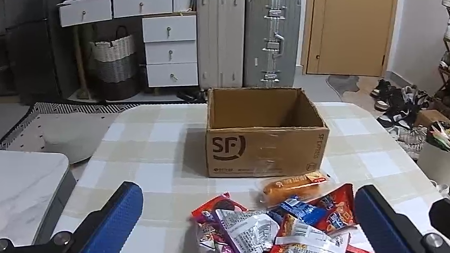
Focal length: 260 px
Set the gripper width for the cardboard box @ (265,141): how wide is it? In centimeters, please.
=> Looks like 20.0 cm.
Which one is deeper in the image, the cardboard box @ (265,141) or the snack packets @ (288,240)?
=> The cardboard box is further away.
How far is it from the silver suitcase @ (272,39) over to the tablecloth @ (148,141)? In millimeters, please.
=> Around 1240 mm.
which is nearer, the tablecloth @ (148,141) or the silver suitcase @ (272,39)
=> Pretty sure it's the tablecloth.
